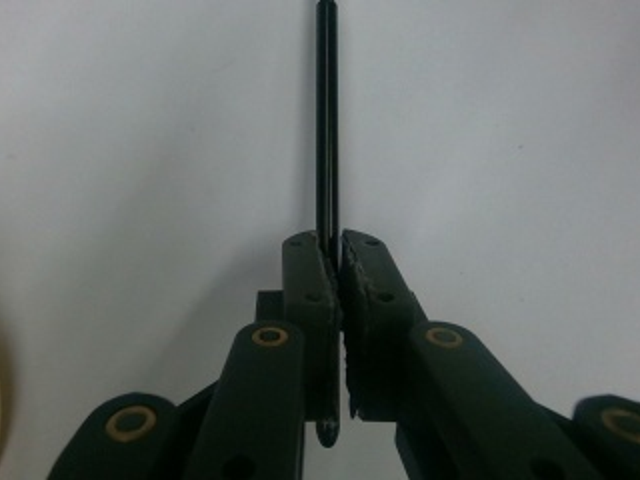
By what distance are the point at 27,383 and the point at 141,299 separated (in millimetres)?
38

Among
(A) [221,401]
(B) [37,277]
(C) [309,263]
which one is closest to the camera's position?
(A) [221,401]

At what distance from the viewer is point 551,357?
0.124 metres

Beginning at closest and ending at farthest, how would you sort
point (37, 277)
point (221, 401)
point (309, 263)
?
point (221, 401), point (309, 263), point (37, 277)

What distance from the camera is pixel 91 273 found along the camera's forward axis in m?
0.117

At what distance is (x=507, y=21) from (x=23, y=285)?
6.27 inches

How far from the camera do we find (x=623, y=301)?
0.127 meters

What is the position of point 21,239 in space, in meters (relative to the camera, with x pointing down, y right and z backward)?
(0.000, -0.084, -0.117)

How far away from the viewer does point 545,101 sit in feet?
0.427

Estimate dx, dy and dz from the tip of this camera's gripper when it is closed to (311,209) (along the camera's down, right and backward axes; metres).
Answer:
(-0.016, -0.005, -0.009)

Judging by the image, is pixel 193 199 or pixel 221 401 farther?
pixel 193 199

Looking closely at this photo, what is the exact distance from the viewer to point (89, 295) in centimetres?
11.7

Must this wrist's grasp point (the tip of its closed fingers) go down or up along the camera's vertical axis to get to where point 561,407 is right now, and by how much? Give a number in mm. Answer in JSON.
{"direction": "down", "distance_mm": 38}

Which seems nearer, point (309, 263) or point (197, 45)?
point (309, 263)

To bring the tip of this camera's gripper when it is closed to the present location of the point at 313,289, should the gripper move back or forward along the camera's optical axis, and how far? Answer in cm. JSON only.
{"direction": "back", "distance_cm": 3.8}

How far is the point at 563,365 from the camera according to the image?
0.407 feet

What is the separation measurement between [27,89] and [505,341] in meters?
0.154

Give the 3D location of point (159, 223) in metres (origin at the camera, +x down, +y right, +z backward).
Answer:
(-0.005, -0.045, -0.120)

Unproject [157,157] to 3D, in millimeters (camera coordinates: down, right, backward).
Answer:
(-24, -47, -121)

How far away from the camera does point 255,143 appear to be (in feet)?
0.405

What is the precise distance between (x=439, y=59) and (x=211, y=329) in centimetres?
10.2

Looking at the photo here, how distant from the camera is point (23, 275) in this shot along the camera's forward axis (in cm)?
11.6

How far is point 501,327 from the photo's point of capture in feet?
0.406

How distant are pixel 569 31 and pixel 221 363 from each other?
0.140 metres

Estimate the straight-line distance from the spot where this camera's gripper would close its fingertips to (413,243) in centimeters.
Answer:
2.7

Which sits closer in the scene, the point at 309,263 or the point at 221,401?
the point at 221,401
